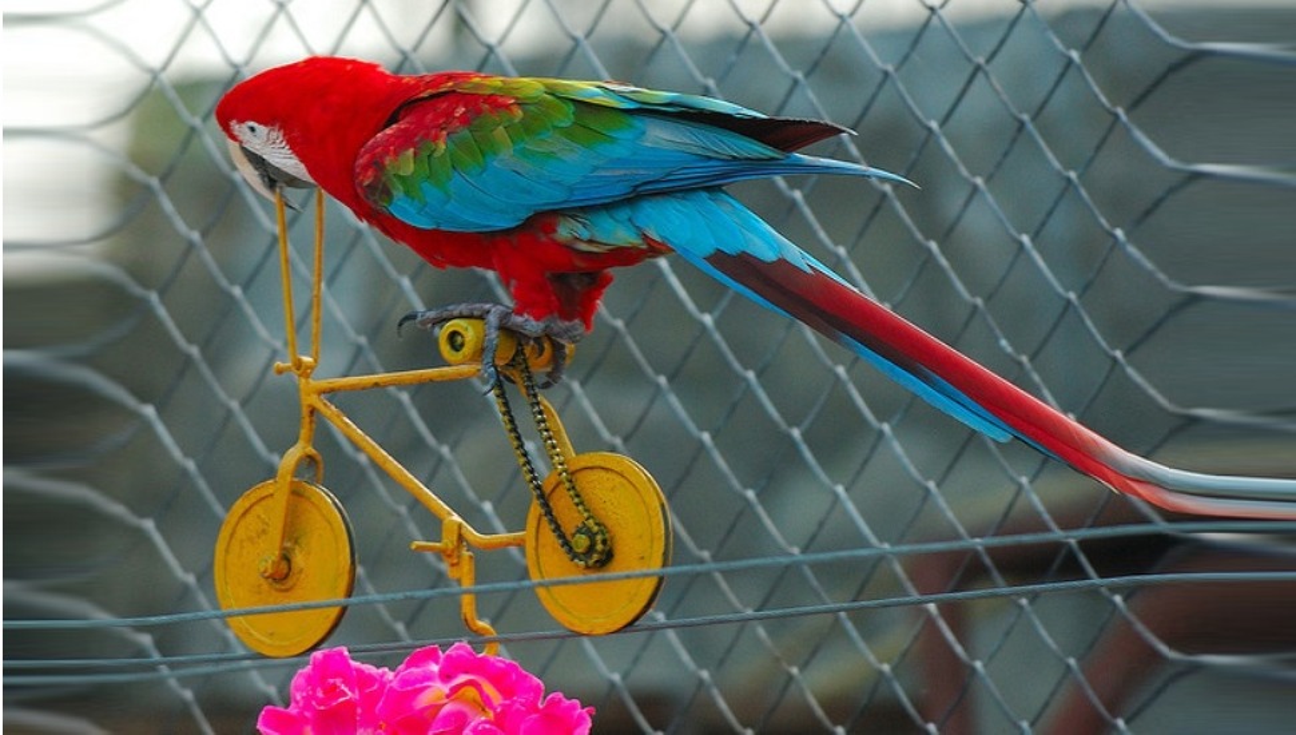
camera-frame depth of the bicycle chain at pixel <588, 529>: 1.7 m
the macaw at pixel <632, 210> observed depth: 1.7 m
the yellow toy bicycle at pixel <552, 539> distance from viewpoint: 1.8 m
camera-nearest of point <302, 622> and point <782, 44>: point <302, 622>
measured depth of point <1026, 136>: 2.4 m
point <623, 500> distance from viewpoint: 1.7 m
